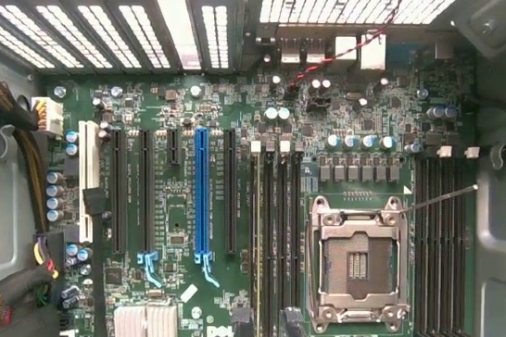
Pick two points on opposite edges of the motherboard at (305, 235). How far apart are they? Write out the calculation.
True span ≈ 30.8 cm
Edge pixels: (67, 257), (474, 221)
Span in pixels = √((474 - 67)² + (257 - 221)²) = 409 px
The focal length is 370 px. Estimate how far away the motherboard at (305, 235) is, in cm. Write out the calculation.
Distance = focal length × true span / span in pixels = 370 × 30.8 / 409 = 27.9 cm
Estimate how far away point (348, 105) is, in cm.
27.3
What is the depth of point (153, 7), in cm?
17.7
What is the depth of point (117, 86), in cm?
26.9
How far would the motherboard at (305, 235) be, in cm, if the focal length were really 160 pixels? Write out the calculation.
Distance = focal length × true span / span in pixels = 160 × 30.8 / 409 = 12.0 cm
